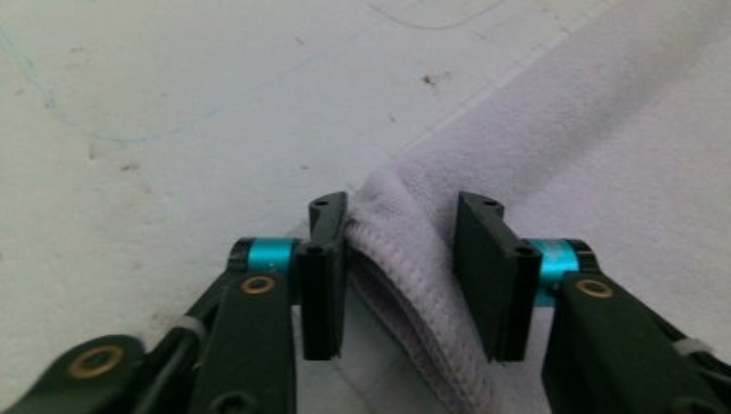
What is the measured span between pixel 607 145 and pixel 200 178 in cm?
14.3

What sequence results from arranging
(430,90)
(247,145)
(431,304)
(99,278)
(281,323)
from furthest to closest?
(430,90)
(247,145)
(99,278)
(431,304)
(281,323)

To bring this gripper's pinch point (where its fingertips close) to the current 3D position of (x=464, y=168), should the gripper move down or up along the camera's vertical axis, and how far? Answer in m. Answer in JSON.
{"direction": "up", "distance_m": 0.019}

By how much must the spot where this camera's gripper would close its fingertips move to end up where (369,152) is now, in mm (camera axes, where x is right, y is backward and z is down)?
(-8, -19, -27)

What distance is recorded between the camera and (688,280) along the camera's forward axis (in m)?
0.12

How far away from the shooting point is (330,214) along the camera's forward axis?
85mm

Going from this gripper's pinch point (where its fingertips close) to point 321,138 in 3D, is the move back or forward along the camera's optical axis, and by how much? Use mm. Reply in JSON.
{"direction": "forward", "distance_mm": 20}

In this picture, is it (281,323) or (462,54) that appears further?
(462,54)

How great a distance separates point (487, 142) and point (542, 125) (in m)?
0.02

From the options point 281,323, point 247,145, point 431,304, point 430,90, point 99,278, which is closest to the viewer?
point 281,323

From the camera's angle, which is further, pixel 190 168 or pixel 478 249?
pixel 190 168

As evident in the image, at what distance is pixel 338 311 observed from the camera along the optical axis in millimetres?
77

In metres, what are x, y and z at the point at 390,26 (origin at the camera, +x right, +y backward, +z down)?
(0.011, -0.169, -0.082)

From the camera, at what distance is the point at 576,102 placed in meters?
0.14

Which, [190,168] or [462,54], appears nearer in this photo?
[190,168]

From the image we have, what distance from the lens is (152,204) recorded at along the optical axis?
11.6 centimetres

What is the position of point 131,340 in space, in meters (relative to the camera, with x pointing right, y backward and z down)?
(-0.037, -0.059, 0.021)

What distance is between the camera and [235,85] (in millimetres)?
144

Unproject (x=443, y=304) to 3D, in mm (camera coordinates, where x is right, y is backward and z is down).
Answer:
(18, -84, 22)

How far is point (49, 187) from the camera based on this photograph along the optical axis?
0.12 m

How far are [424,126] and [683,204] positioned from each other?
0.10m

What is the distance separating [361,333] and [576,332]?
0.173 ft

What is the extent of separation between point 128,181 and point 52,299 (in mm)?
39

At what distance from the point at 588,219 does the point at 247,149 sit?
112 millimetres

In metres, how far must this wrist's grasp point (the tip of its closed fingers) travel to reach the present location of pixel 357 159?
0.03

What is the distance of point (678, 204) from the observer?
0.13 meters

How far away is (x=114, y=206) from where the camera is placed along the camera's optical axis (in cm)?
11.4
